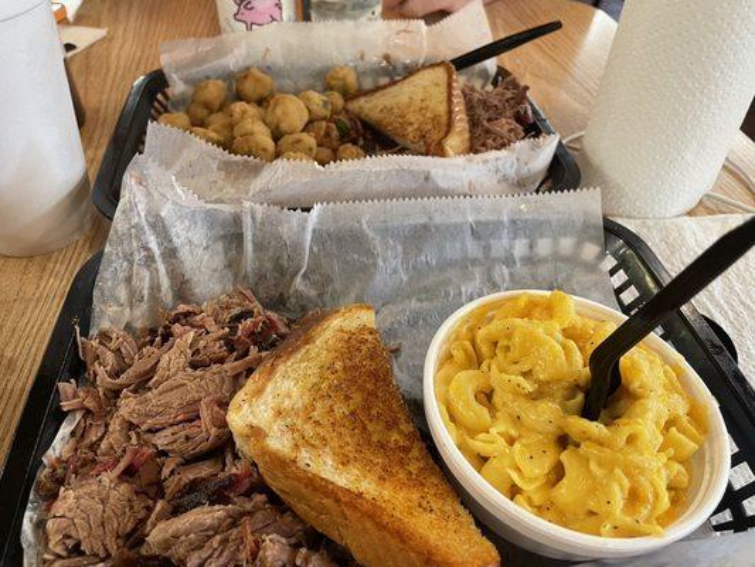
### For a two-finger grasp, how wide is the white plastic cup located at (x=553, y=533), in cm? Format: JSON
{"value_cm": 11.8}

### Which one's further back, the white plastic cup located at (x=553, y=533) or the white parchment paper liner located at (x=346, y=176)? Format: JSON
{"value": "white parchment paper liner"}

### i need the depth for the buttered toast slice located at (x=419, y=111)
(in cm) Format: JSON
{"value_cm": 57.9}

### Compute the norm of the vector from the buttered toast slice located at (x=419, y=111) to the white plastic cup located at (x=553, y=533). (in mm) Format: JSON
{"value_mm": 277}

